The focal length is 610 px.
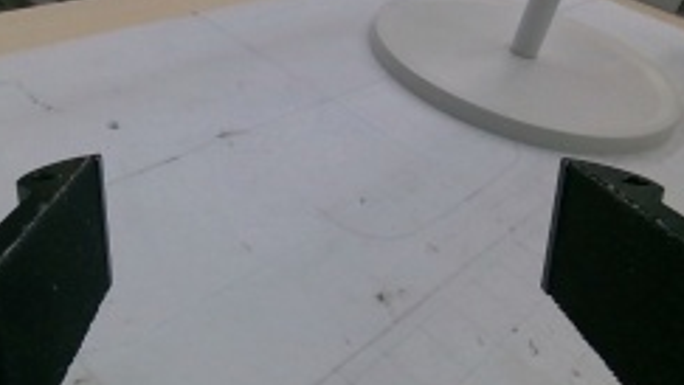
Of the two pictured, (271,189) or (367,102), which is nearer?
(271,189)

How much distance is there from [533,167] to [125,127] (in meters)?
0.218

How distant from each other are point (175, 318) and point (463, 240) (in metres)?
0.135

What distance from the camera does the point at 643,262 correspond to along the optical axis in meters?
0.086

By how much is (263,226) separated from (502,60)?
24.1cm

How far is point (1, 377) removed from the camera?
6.4 centimetres

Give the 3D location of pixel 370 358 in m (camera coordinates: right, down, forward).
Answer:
(0.009, 0.058, 0.221)

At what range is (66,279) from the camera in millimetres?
81

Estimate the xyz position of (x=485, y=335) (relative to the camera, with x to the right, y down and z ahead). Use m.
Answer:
(0.053, 0.054, 0.243)

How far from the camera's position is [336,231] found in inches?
10.61

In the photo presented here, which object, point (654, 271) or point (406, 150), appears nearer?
point (654, 271)

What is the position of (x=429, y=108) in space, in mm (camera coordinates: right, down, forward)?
(51, -51, 374)

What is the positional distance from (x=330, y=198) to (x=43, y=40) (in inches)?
7.89

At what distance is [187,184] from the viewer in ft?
0.888

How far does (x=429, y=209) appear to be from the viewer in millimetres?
297

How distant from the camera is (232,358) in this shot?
0.207 meters

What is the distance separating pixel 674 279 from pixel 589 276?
0.060 feet

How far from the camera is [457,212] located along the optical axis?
11.82 inches

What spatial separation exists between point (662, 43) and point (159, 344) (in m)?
0.516

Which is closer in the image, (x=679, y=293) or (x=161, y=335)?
(x=679, y=293)

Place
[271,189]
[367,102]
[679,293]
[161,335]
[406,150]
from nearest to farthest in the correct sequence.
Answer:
[679,293], [161,335], [271,189], [406,150], [367,102]

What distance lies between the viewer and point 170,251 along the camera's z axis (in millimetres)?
237

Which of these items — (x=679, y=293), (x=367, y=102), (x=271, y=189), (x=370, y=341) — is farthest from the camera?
(x=367, y=102)
